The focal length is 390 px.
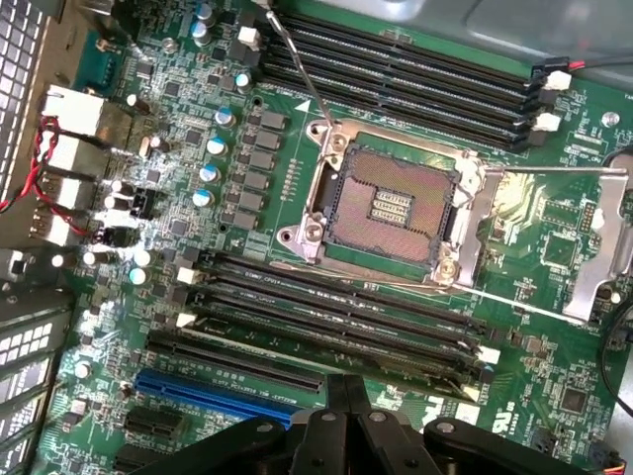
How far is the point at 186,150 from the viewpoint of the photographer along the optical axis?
0.198 m

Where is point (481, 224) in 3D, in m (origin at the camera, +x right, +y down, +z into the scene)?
(0.083, -0.009, 0.194)

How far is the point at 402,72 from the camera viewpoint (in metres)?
0.196

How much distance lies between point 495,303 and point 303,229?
0.352 ft

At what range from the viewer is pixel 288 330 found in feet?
0.658

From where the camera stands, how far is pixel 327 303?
198mm

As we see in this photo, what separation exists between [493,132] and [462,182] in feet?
0.101

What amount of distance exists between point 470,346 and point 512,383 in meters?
0.038

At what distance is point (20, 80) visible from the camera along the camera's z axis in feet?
0.506

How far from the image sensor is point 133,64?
197mm

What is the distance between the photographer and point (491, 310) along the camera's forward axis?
20.3 centimetres

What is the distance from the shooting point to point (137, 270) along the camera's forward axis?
0.190 meters

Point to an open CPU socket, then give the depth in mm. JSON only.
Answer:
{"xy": [395, 204], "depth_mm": 201}

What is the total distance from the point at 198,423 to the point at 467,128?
205 millimetres

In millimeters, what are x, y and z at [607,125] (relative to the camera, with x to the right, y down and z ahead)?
(153, -61, 201)
